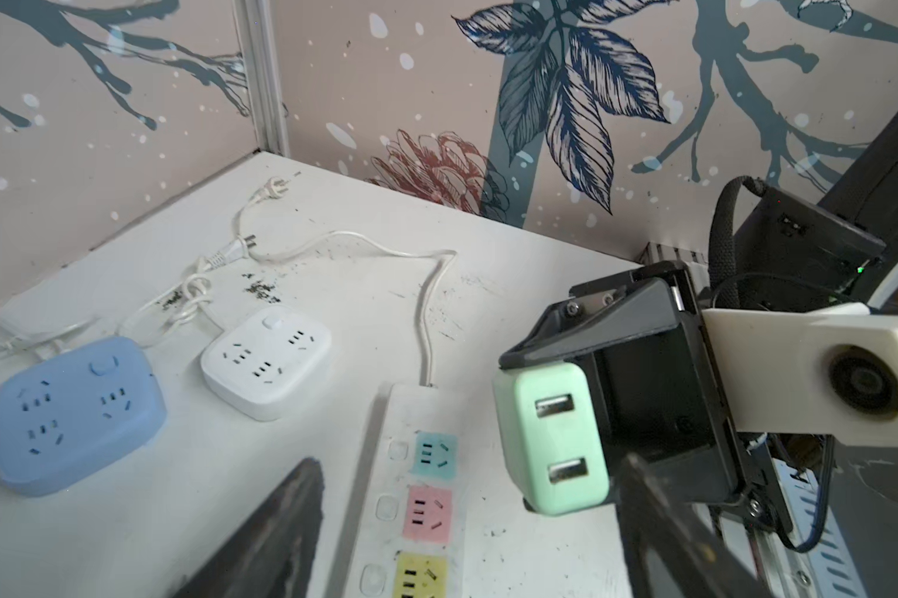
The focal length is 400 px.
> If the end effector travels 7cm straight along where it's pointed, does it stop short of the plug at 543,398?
no
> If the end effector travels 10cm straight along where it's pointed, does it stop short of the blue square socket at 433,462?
yes
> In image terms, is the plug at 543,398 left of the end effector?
no
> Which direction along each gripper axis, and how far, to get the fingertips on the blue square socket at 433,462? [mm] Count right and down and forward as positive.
-26, 208, 157
